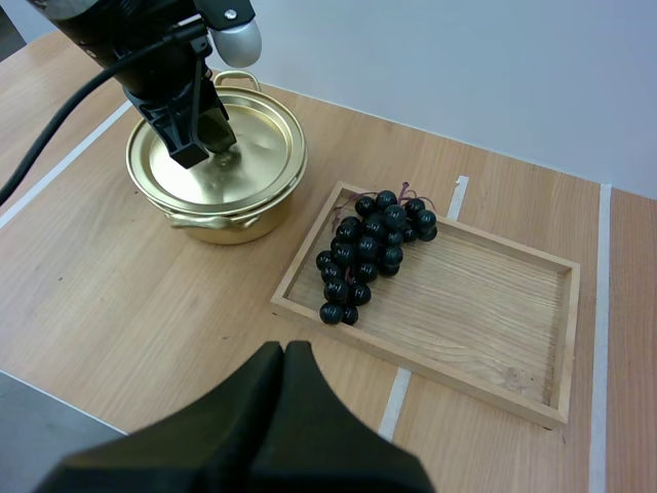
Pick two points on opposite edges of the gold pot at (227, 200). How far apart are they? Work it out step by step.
Real span ~ 16.5 cm
Opposite edges: (156, 206), (296, 121)
Span in pixels = sqrt((296 - 156)**2 + (206 - 121)**2) = 164 px
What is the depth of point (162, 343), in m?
0.36
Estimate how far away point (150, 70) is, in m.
0.25
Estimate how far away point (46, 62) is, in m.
0.58
